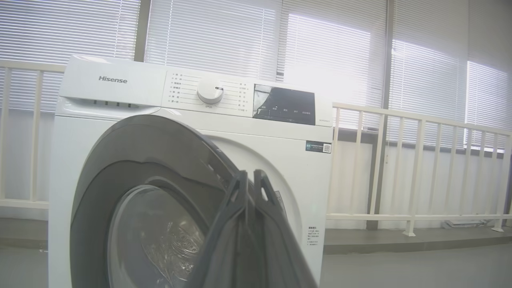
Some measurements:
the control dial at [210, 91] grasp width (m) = 0.052
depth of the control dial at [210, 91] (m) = 0.407
